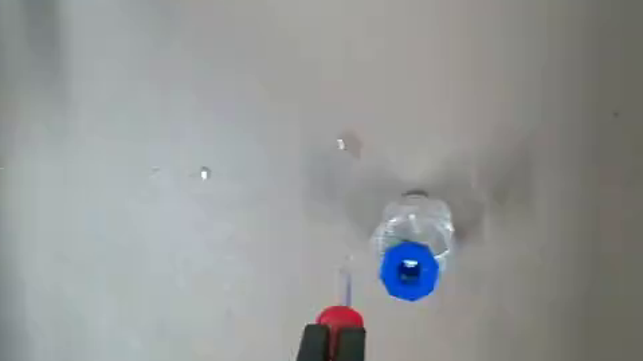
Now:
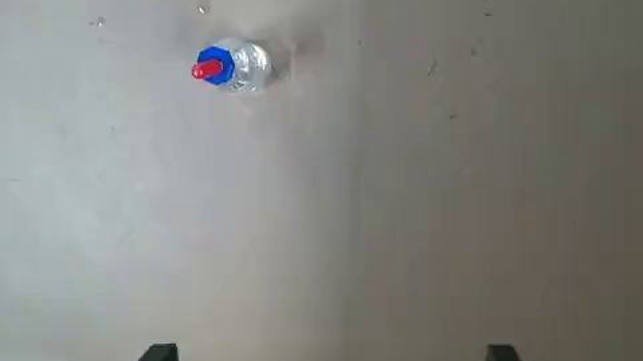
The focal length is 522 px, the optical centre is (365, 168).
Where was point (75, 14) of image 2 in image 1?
[169, 164]
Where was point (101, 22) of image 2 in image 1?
[204, 173]
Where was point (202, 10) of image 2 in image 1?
[343, 144]
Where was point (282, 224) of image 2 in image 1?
out of view
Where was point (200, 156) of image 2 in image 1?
hidden
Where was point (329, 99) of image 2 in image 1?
[541, 267]
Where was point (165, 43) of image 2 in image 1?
[296, 198]
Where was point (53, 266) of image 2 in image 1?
out of view
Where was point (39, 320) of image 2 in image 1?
out of view
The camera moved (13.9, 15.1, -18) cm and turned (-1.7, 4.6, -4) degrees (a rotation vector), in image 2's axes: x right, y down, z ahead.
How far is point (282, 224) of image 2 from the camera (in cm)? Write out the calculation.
In image 1: out of view, so can't triangulate
Estimated depth ≈ 62.2 cm
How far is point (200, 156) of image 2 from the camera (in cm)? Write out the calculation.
In image 1: hidden, so can't triangulate
Estimated depth ≈ 61.6 cm
